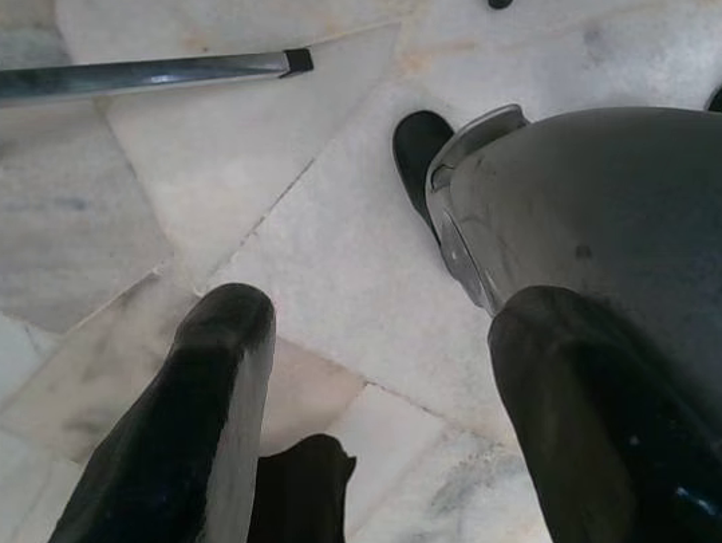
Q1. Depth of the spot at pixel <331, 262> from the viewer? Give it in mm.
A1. ~613 mm

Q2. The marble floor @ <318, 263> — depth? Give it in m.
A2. ~0.61 m

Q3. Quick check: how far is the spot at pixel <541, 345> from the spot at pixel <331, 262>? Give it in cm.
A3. ~54 cm

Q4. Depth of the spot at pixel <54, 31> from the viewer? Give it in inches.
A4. ~21 in

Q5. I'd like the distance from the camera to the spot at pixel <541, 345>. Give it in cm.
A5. ~8 cm

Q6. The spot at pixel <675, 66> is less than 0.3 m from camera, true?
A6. no

